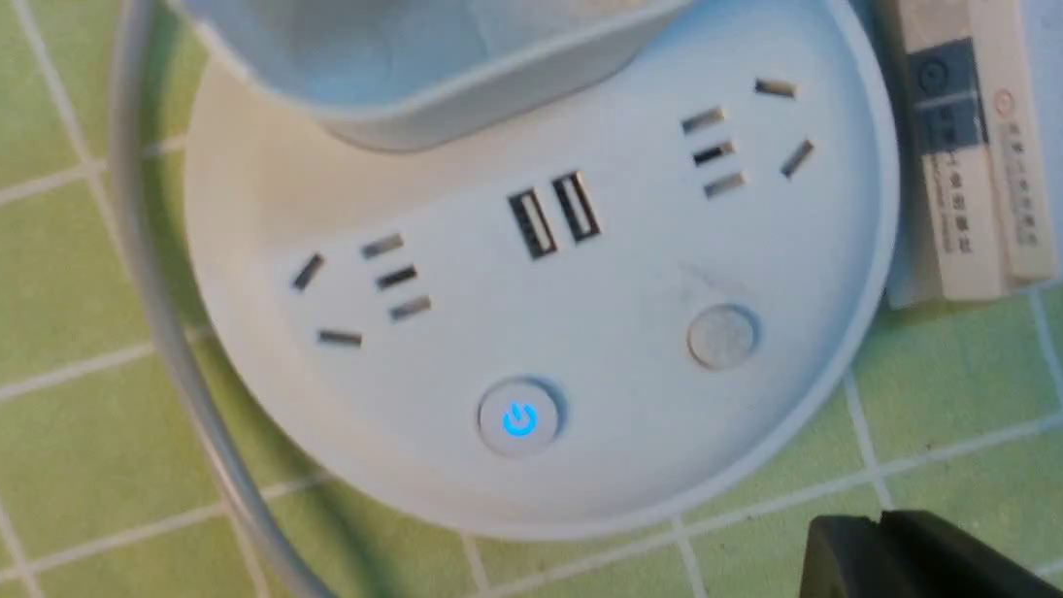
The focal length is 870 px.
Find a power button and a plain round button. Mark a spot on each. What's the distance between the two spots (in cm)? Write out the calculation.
Power button: at (519, 418), depth ≈ 16.9 cm
Plain round button: at (722, 337), depth ≈ 17.0 cm
Difference in the image plane ≈ 4.2 cm
Depth difference = 17.0 - 16.9 = 0.1 cm
Distance = √(difference in the image plane² + depth difference²) = √(4.2² + 0.1²) = 4.2 cm
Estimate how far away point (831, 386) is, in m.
0.18
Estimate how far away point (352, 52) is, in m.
0.16
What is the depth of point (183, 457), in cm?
19.9
